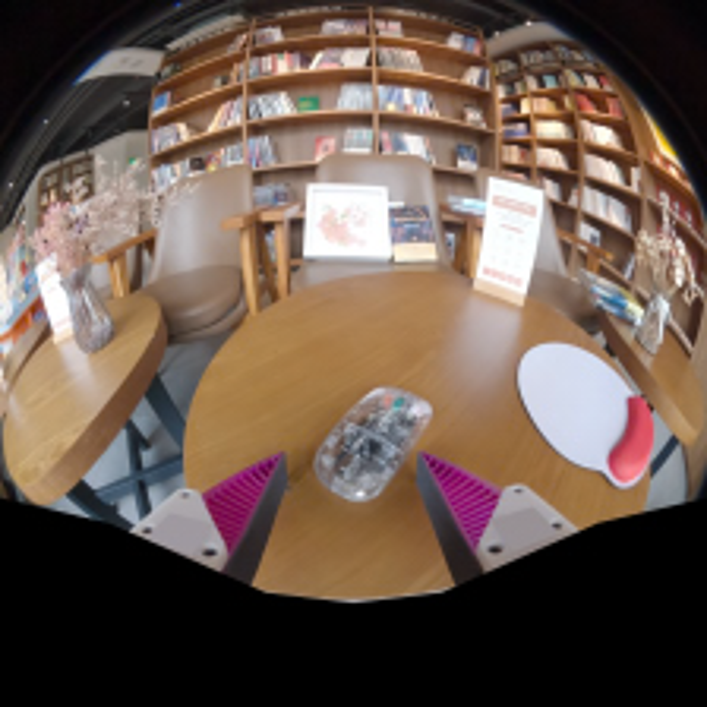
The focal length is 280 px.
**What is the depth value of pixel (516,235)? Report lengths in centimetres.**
39.2 centimetres

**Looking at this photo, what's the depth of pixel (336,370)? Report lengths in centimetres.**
29.7 centimetres

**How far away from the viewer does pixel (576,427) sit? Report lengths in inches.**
8.4 inches

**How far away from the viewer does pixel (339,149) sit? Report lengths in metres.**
1.638 metres

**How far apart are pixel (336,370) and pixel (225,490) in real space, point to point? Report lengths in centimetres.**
20.2 centimetres

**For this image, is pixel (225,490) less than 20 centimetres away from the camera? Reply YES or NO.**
YES

